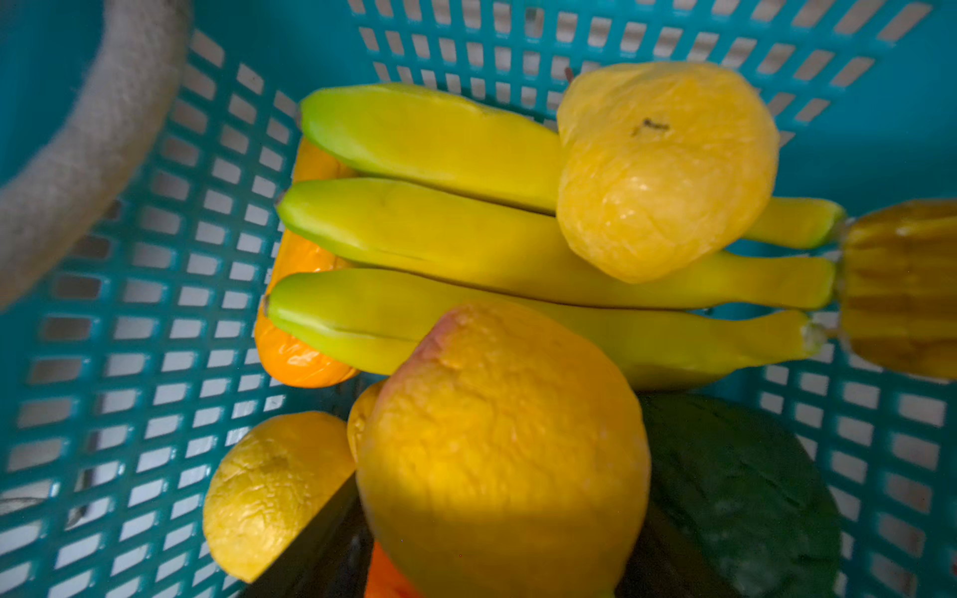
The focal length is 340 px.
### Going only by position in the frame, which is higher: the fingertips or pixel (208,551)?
the fingertips

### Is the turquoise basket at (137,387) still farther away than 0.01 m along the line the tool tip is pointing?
yep

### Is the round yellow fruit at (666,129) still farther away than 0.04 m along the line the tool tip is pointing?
nope

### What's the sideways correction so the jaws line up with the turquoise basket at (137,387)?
left 0.110 m

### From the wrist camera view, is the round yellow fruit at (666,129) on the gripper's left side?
nope

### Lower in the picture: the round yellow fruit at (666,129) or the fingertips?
the fingertips

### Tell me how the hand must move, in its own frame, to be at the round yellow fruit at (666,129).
right 0.040 m, then up 0.084 m, then forward 0.019 m

